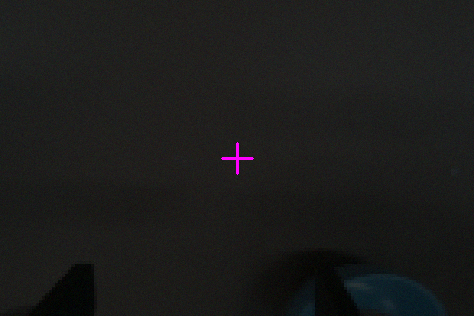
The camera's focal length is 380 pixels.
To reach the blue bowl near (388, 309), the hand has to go right.
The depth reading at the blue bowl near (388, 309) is 30.1 centimetres.
